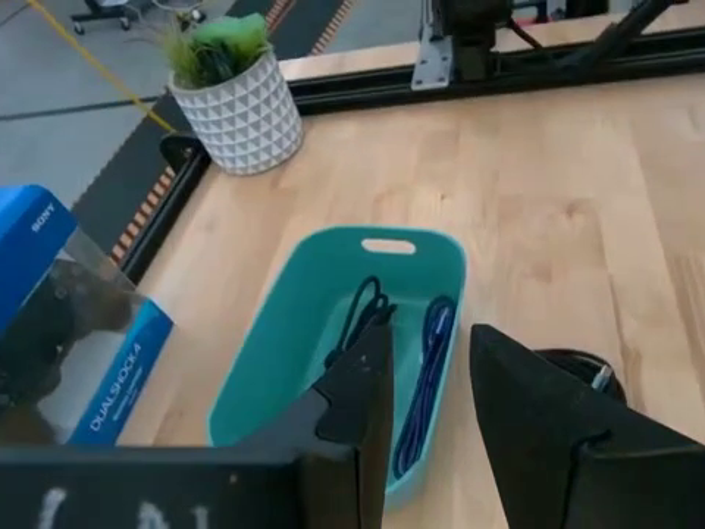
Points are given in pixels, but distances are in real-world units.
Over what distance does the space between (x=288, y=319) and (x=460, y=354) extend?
0.484 ft

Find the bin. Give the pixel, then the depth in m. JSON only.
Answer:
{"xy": [279, 338], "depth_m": 0.390}

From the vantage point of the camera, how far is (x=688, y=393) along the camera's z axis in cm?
32.3

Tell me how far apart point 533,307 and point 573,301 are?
34mm

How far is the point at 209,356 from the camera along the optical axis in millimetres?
469

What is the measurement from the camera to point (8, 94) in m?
3.716

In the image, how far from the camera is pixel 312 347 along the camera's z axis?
0.427 m

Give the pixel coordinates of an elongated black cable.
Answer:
(364,318)

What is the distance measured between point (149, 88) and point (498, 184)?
10.502ft

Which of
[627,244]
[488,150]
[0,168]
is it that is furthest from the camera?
[0,168]

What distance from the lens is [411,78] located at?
67.6 centimetres

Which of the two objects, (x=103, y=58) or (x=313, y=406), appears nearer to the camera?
(x=313, y=406)

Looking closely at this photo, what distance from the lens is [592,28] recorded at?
0.655m

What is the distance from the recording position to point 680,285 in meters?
0.377

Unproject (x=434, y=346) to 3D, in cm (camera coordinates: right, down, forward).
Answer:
(6.8, 6.8, 39.3)

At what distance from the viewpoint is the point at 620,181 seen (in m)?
0.467

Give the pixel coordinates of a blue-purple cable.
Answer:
[428,366]

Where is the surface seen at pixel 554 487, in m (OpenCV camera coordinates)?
(0.027, 0.030, 0.061)

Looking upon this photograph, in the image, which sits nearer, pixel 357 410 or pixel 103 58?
pixel 357 410

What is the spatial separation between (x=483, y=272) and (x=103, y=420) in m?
0.361
